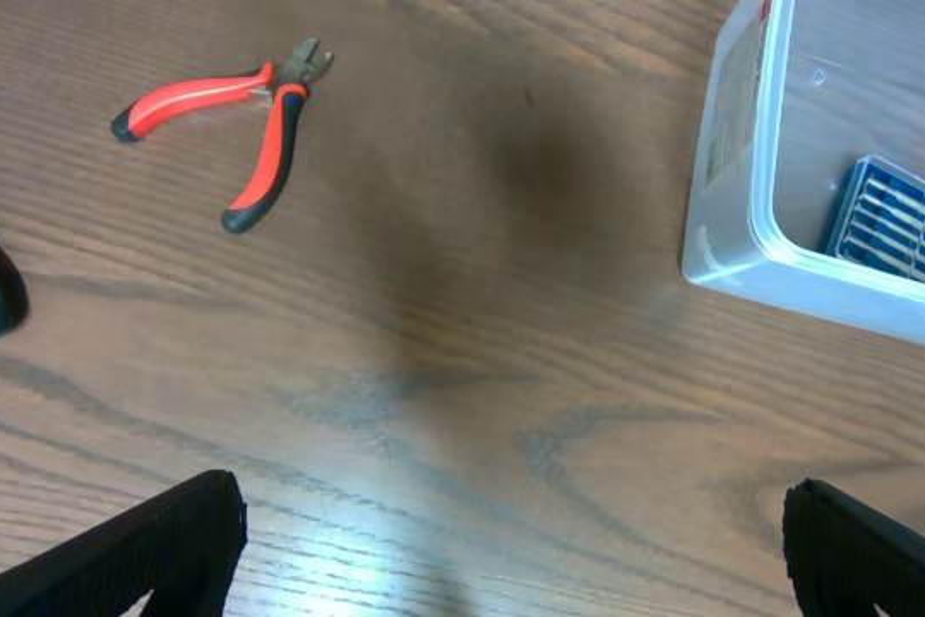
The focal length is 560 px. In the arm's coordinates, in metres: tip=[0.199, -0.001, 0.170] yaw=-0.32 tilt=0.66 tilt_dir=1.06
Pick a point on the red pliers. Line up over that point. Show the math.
Red pliers: at (182, 96)
Where the gripper would land: (456, 446)
Offset right in the image ≈ -0.142 m
Offset up in the image ≈ 0.168 m
Image right, in the arm's axes = (cos(yaw), sin(yaw)) = (cos(-0.32), sin(-0.32)) = (0.949, -0.315)
Image up, in the arm's axes = (-sin(yaw), cos(yaw)) = (0.315, 0.949)
Move = offset right × image right + offset up × image up = -0.142 × (0.949, -0.315) + 0.168 × (0.315, 0.949) = (-0.082, 0.204) m
Goal = tip + move = (0.199, -0.001) + (-0.082, 0.204) = (0.117, 0.203) m
Length of the move = √((-0.082)² + 0.204²) = 0.220 m
Lined up to begin with (within 0.02 m)? 0.220 ≥ 0.02, so no
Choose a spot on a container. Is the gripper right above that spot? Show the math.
Container: at (907, 83)
Where the gripper would land: (456, 446)
Offset right in the image ≈ 0.274 m
Offset up in the image ≈ 0.223 m
Image right, in the arm's axes = (cos(yaw), sin(yaw)) = (cos(-0.32), sin(-0.32)) = (0.949, -0.315)
Image up, in the arm's axes = (-sin(yaw), cos(yaw)) = (0.315, 0.949)
Move = offset right × image right + offset up × image up = 0.274 × (0.949, -0.315) + 0.223 × (0.315, 0.949) = (0.330, 0.125) m
Goal = tip + move = (0.199, -0.001) + (0.330, 0.125) = (0.529, 0.124) m
Length of the move = √(0.330² + 0.125²) = 0.353 m
Lined up (within 0.02 m)? 0.353 ≥ 0.02, so no
